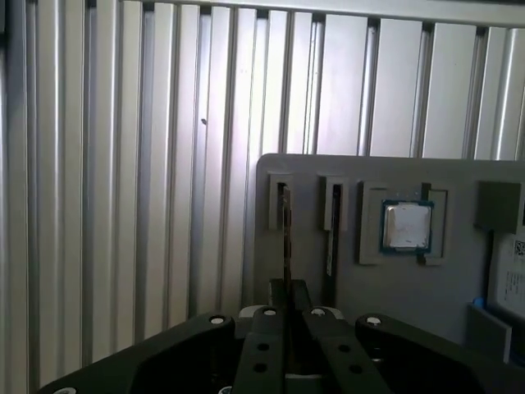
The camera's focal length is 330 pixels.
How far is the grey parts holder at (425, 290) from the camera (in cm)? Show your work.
True span ≈ 16.9 cm
Edge pixels: (255, 229), (486, 252)
Apparent span = sqrt((486 - 255)^2 + (252 - 229)^2) = 232 px
Depth = focal length * true span / apparent span = 330 * 16.9 / 232 = 24.0 cm
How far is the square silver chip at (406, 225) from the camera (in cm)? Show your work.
True span ≈ 3.4 cm
Edge pixels: (405, 250), (408, 202)
Apparent span = sqrt((408 - 405)^2 + (250 - 202)^2) = 48 px
Depth = focal length * true span / apparent span = 330 * 3.4 / 48 = 23.4 cm
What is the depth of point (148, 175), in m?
0.234
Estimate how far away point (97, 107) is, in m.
0.228
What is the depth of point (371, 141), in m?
0.234
